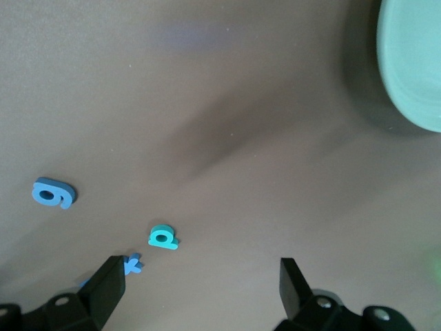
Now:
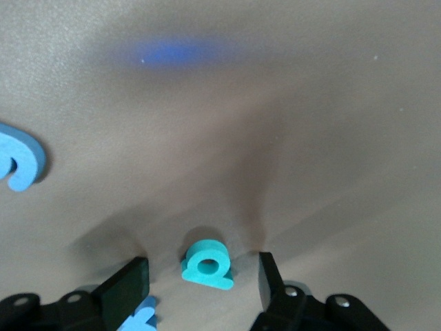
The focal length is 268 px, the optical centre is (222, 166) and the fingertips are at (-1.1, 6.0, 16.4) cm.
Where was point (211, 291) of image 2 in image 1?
[166, 250]
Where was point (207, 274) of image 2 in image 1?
[162, 242]
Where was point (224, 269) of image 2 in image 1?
[170, 239]
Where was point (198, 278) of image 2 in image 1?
[157, 244]
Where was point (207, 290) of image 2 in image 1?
[163, 250]
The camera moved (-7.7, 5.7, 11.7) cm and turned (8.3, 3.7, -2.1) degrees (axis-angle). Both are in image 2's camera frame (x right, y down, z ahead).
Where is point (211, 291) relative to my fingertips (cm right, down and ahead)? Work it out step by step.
In image 1: (166, 250)
Lens distortion: small
Without the rotation = (166, 250) rotated by (-8.3, -3.7, 2.1) degrees = (140, 294)
Shift in x = 140 − 211 = -71 px
Pixels from centre = 140 − 222 = -82 px
Depth = (focal length × move right − pixels from centre × move ahead) ÷ shift = (268 × (-7.7) − (-82) × 11.7) ÷ (-71) = (-2063.6 − (-959.4)) ÷ (-71) = -1104.2 ÷ (-71) = 15.6 cm
Right of the camera = (x − centre x) × depth ÷ focal length = (211 − 222) × 15.6 ÷ 268 = -0.6 cm
Down from the camera = (y − centre y) × depth ÷ focal length = (291 − 166) × 15.6 ÷ 268 = 7.3 cm
Offset = (right, down, depth) − fingertips = (-0.6, 7.3, 15.6) − (-1.1, 6.0, 16.4) = (0.5, 1.3, -0.8) cm
Would closing now pinch that exact spot? maybe
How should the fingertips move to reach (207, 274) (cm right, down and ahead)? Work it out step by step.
In image 1: (162, 242)
Lens distortion: small
Without the rotation = (162, 242) rotated by (-8.3, -3.7, 2.1) degrees = (136, 285)
Shift in x = 136 − 207 = -71 px
Pixels from centre = 136 − 222 = -86 px
Depth = (focal length × move right − pixels from centre × move ahead) ÷ shift = (268 × (-7.7) − (-86) × 11.7) ÷ (-71) = (-2063.6 − (-1006.2)) ÷ (-71) = -1057.4 ÷ (-71) = 14.9 cm
Right of the camera = (x − centre x) × depth ÷ focal length = (207 − 222) × 14.9 ÷ 268 = -0.8 cm
Down from the camera = (y − centre y) × depth ÷ focal length = (274 − 166) × 14.9 ÷ 268 = 6.0 cm
Offset = (right, down, depth) − fingertips = (-0.8, 6.0, 14.9) − (-1.1, 6.0, 16.4) = (0.3, 0.0, -1.5) cm
Would closing now pinch that exact spot? yes
